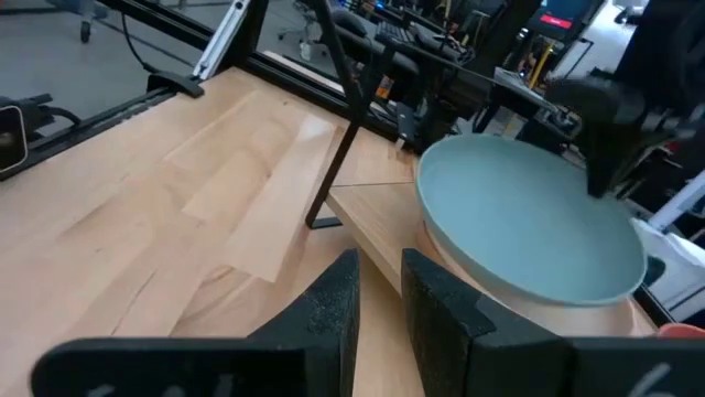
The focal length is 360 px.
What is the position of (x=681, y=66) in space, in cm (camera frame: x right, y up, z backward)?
(23.0, 9.3, -24.4)

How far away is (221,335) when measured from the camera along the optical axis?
215 mm

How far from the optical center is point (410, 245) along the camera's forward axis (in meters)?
0.303

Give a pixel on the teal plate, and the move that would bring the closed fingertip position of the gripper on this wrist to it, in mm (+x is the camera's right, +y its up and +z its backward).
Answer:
[529, 222], offset (149, -1, -206)

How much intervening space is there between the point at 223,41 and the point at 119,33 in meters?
2.680

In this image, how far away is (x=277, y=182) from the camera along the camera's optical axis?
1.224ft

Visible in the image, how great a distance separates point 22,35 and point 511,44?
2.637 m

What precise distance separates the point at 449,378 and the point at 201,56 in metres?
0.595

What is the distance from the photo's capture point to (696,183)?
132.12 inches

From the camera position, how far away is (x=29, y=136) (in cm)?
24.5

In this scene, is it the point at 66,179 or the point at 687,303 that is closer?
the point at 66,179

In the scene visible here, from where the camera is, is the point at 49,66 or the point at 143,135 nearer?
the point at 143,135

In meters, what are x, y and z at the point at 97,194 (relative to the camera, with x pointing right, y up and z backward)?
(-0.186, 0.004, -0.259)

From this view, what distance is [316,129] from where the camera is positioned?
1.725ft

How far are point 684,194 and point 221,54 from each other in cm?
450.8

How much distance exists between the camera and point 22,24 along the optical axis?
6.781ft

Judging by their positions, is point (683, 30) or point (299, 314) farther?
point (683, 30)

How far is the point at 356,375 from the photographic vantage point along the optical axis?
23.4 centimetres
